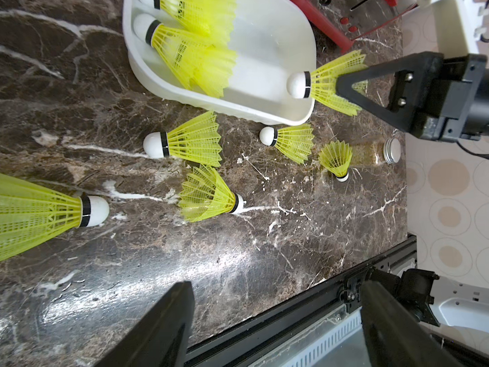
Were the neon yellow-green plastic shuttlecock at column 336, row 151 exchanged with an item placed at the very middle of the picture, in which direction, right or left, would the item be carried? Right
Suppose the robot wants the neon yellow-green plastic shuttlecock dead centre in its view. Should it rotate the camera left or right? Right
